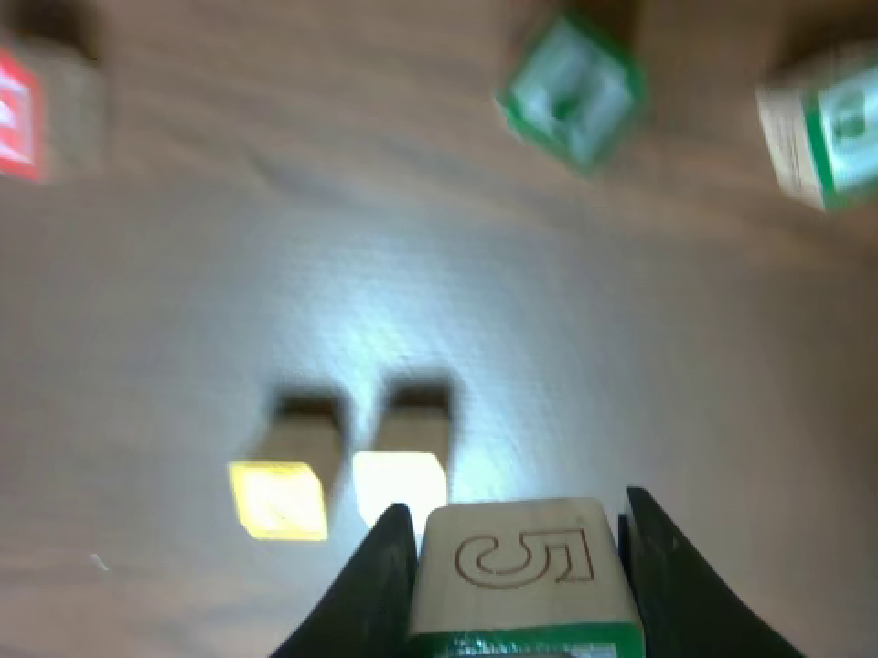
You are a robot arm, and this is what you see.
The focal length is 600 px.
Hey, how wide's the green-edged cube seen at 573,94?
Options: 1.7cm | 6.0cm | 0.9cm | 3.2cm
3.2cm
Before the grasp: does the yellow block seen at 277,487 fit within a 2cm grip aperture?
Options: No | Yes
No
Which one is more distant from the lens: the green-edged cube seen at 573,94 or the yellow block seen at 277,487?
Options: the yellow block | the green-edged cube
the yellow block
